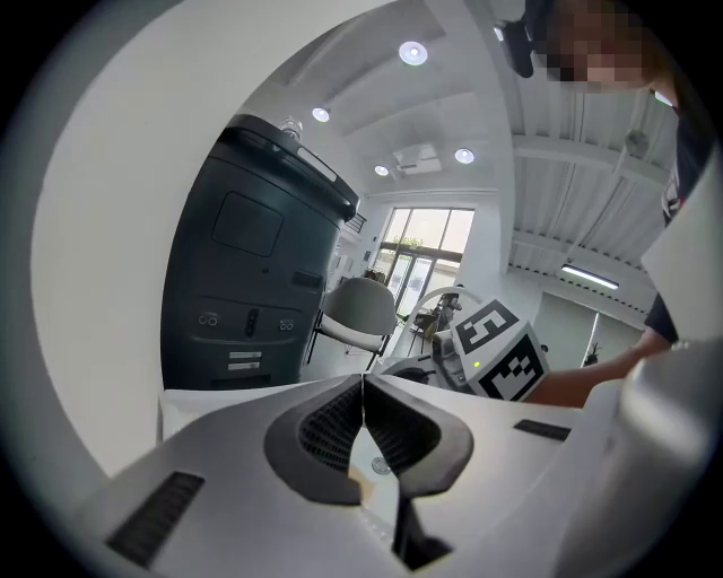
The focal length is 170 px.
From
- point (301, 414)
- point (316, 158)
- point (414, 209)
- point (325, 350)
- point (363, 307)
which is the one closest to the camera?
point (301, 414)

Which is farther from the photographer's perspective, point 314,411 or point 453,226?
point 453,226

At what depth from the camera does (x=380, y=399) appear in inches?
3.26

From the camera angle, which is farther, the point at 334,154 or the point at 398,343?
the point at 334,154

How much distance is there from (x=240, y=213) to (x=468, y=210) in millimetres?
6191

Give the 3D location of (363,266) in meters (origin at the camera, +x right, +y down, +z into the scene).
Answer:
(0.117, -0.974, 6.937)

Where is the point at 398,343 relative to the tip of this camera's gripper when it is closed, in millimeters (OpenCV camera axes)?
(89, 83, 311)

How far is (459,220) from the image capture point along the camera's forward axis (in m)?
4.830

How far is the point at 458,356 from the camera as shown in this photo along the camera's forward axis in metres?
0.147

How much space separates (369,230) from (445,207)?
10.346ft

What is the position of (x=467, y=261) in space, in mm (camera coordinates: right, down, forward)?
(3063, -844, 4392)

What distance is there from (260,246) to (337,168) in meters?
6.726

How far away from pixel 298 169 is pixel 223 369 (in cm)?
57.9

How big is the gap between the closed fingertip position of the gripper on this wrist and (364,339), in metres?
0.960

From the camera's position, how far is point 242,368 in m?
0.424

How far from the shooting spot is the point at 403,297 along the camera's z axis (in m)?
5.851

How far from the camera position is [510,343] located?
9.5 centimetres

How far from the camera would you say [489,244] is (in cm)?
398.9

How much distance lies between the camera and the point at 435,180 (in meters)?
4.785

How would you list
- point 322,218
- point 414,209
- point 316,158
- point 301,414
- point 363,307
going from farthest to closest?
1. point 414,209
2. point 363,307
3. point 322,218
4. point 316,158
5. point 301,414

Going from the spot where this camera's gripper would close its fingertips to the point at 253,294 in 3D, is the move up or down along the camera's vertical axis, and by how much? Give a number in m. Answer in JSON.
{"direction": "up", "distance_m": 0.044}

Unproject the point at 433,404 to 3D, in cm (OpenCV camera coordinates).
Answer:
(3.2, 5.0, 6.3)

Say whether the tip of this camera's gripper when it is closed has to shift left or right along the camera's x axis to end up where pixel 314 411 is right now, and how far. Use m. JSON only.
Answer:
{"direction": "left", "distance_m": 0.026}

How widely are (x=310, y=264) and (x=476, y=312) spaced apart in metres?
0.472

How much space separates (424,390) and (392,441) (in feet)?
0.105

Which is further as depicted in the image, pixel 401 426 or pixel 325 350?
pixel 325 350

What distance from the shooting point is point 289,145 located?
298 mm
